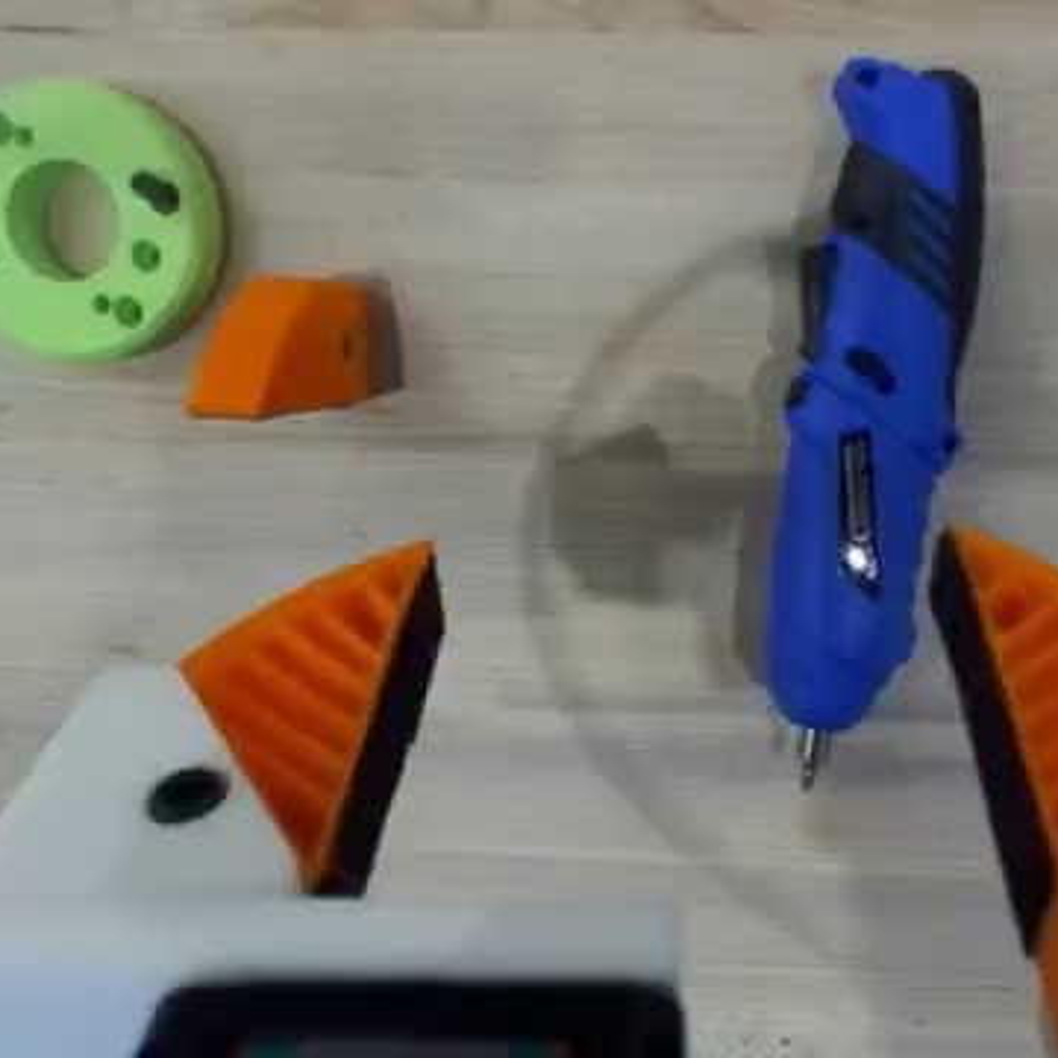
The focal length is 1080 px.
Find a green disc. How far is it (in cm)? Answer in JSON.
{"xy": [77, 218], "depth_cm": 36.3}
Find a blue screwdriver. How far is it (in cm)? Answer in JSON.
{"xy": [871, 386], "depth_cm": 31.9}
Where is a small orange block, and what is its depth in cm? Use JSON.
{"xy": [289, 342], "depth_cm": 29.6}
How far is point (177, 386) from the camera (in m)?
0.371
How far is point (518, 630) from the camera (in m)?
0.377
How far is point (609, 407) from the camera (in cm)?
36.3
